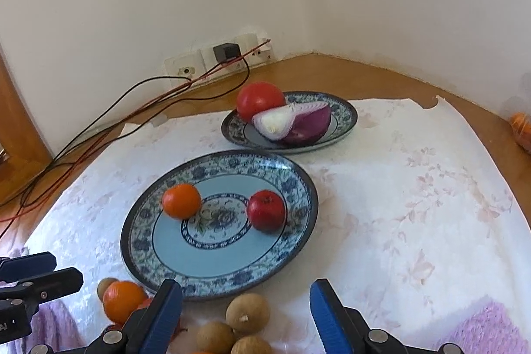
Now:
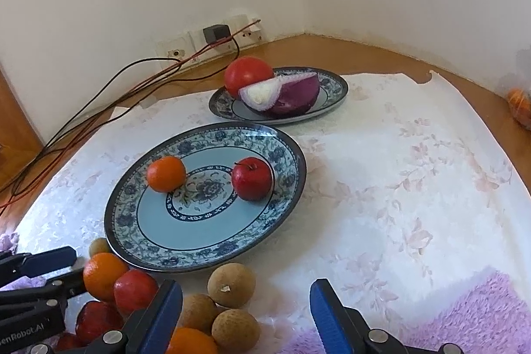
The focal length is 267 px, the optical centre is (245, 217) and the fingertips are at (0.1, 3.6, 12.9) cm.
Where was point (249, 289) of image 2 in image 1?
[265, 317]
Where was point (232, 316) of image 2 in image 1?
[250, 343]
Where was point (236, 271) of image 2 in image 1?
[252, 301]
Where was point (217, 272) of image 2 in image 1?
[235, 302]
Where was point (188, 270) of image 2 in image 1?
[206, 299]
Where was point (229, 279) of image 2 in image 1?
[246, 309]
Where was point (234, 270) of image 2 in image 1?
[251, 300]
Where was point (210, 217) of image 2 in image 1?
[225, 246]
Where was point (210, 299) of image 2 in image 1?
[228, 327]
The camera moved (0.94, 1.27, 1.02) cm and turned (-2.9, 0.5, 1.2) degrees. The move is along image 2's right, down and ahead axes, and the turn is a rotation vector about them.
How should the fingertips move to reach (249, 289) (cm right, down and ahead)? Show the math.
Match in image 1: (265, 317)
Lens distortion: too large to triangulate
Depth: about 14.1 cm
Right of the camera = (x - centre x) * depth / focal length = (249 - 245) * 14.1 / 267 = 0.2 cm
Down from the camera = (y - centre y) * depth / focal length = (289 - 217) * 14.1 / 267 = 3.8 cm
Offset = (right, down, depth) - fingertips = (0.2, 3.8, 14.1) - (0.1, 3.6, 12.9) = (0.1, 0.2, 1.2) cm
Between the fingers? maybe
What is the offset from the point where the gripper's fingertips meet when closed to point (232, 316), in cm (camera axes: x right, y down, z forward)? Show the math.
Match in image 1: (250, 343)
Lens distortion: small
Corrected for the turn = (250, 343) rotated by (2.9, -0.5, -1.2) degrees = (250, 327)
Shift in x = 250 - 232 = 18 px
Pixels from centre = 250 - 245 = 5 px
Depth = (focal length * move right - pixels from centre * move ahead) / shift = (267 * 0.94 - 5 * 1.02) / 18 = (250.98 - 5.1) / 18 = 245.88 / 18 = 13.7 cm
Right of the camera: about -0.7 cm
Down from the camera: about 5.4 cm
Offset = (right, down, depth) - fingertips = (-0.7, 5.4, 13.7) - (0.1, 3.6, 12.9) = (-0.8, 1.8, 0.8) cm
Between the fingers? no
